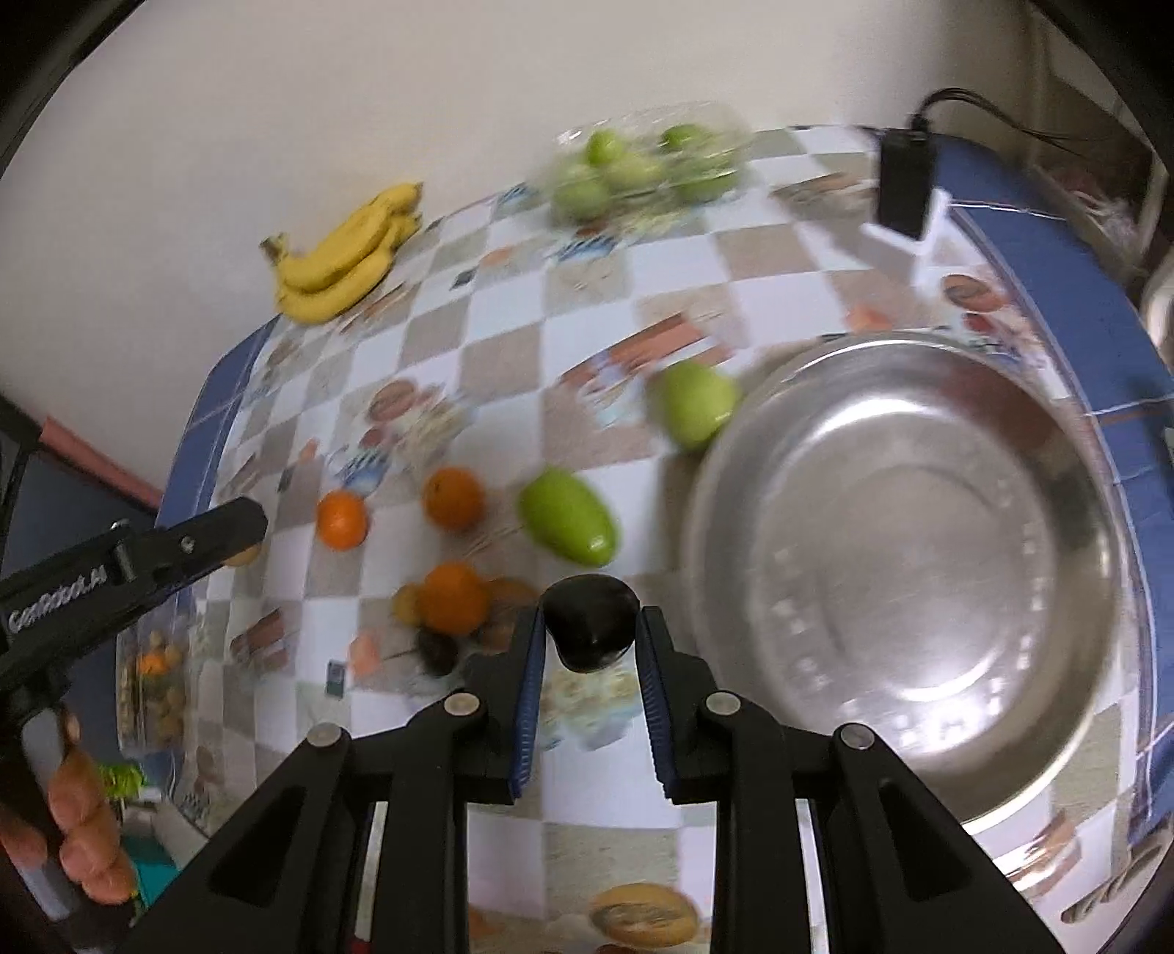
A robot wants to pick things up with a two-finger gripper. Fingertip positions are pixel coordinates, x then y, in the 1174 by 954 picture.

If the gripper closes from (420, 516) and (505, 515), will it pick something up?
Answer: Yes

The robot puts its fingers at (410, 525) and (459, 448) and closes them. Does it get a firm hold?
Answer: No

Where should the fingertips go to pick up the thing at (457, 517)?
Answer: [[437, 547], [489, 465]]

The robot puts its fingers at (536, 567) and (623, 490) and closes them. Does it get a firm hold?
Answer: Yes

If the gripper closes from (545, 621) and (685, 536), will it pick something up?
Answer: No

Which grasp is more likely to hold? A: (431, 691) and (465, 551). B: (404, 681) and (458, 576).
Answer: A

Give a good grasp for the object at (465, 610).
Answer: [[406, 647], [500, 568]]

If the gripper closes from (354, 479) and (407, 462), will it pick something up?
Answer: No

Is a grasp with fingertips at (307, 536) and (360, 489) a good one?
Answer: No

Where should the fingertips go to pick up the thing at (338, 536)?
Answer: [[337, 567], [370, 487]]

